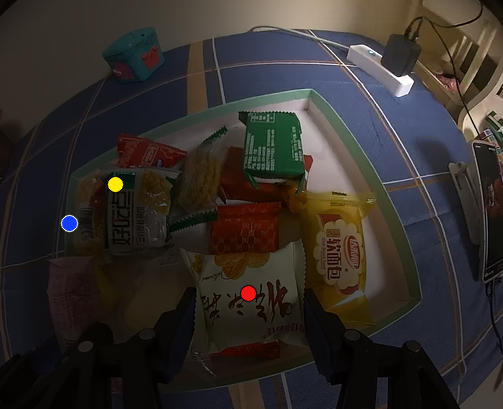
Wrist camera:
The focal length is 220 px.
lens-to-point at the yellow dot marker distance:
13.8 cm
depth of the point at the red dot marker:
10.6 cm
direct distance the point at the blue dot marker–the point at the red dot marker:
20.2 cm
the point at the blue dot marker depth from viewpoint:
17.1 cm
